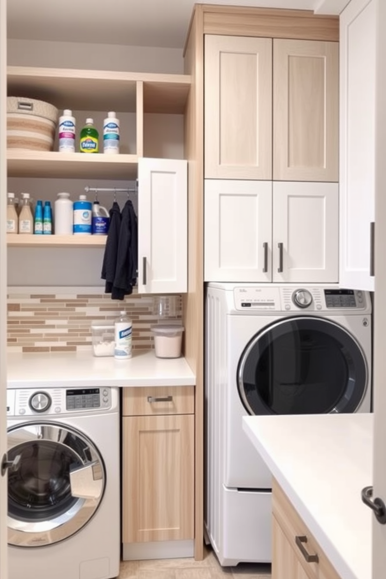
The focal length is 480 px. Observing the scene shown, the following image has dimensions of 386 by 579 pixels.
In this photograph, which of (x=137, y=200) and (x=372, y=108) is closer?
(x=372, y=108)

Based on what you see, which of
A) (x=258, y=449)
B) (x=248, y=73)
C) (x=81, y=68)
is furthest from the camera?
(x=81, y=68)

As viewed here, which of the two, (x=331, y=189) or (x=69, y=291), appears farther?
(x=69, y=291)

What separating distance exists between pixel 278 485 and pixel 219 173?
139cm

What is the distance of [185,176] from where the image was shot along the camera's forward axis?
2377mm

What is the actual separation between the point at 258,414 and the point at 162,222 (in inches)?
39.9

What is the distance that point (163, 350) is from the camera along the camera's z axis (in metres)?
2.55

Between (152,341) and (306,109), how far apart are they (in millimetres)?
1472

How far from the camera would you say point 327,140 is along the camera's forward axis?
221 centimetres

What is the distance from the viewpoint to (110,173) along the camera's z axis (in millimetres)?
2574

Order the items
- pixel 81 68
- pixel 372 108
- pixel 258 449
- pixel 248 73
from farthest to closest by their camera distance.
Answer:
1. pixel 81 68
2. pixel 248 73
3. pixel 372 108
4. pixel 258 449

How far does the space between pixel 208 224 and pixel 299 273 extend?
0.48 meters

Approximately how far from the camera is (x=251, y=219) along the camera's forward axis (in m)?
2.19

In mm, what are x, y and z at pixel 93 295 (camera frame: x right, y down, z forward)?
(-560, 36, 2709)

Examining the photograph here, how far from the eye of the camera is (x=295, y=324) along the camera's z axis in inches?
78.7

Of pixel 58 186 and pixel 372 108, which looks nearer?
pixel 372 108

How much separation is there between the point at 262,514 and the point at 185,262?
1.19 m

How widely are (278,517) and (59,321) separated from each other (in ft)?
5.89

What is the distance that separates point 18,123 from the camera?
89.9 inches

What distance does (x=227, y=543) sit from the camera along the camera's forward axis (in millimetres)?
2025

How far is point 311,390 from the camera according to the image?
2002mm

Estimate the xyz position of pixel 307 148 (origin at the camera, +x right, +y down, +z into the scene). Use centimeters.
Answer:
(52, -65, 220)

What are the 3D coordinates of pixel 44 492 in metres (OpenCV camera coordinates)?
(-0.65, 0.88, 2.08)
